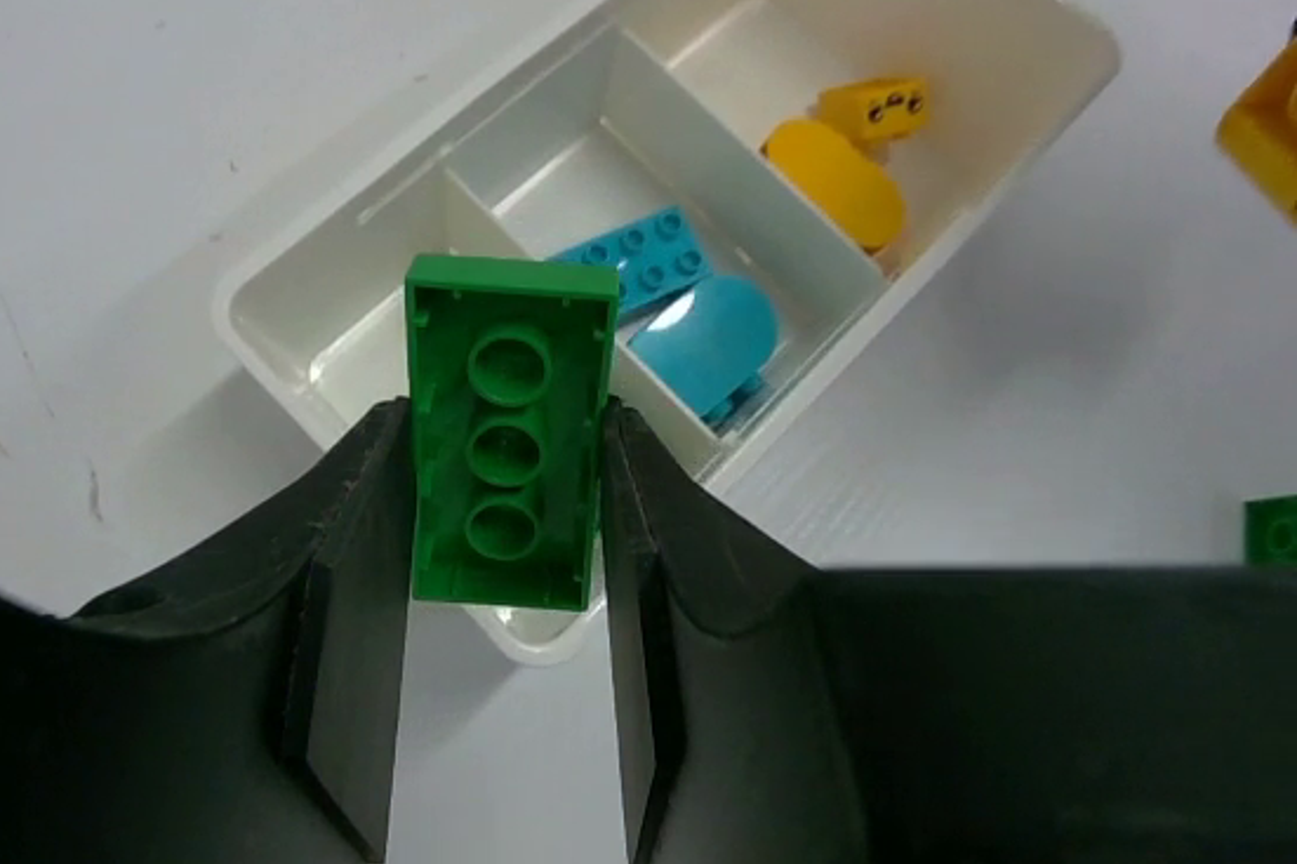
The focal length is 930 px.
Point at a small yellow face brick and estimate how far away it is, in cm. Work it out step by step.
Position in the image: (886, 107)
Edges: (870, 80), (878, 141)
Size in pixels = √((878 - 870)² + (141 - 80)²) = 62 px
Physical size ≈ 2.5 cm
Distance = focal length · physical size / size in pixels = 930 · 2.5 / 62 = 37.5 cm
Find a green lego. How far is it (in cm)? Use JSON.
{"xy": [509, 337], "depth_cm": 13.9}
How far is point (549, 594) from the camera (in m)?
0.162
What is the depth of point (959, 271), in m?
0.395
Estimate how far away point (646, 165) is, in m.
0.385
